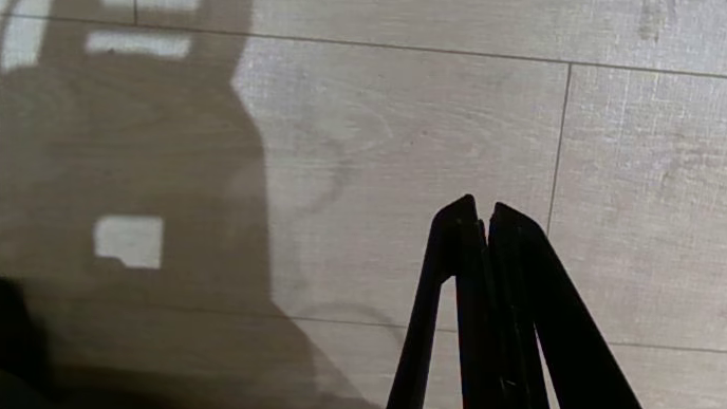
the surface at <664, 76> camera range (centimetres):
44
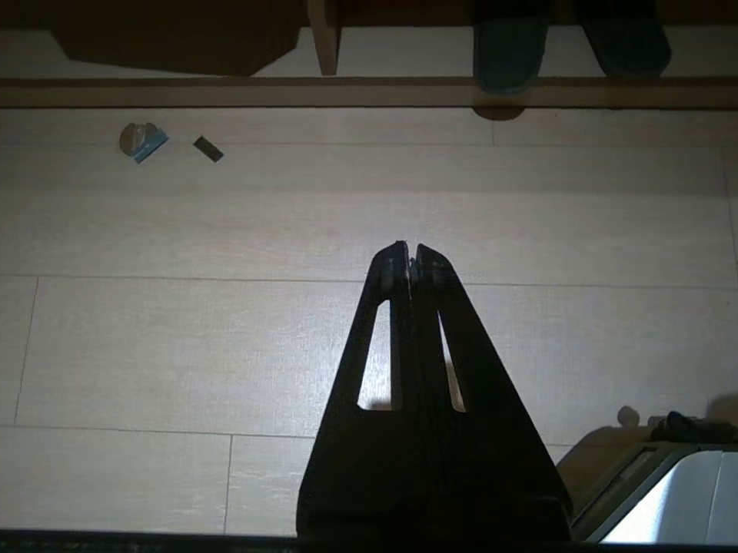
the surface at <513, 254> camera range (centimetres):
66
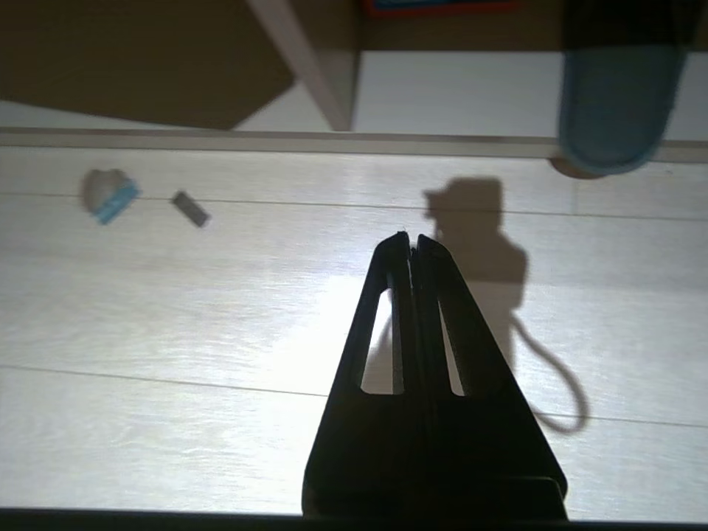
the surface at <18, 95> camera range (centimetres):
47
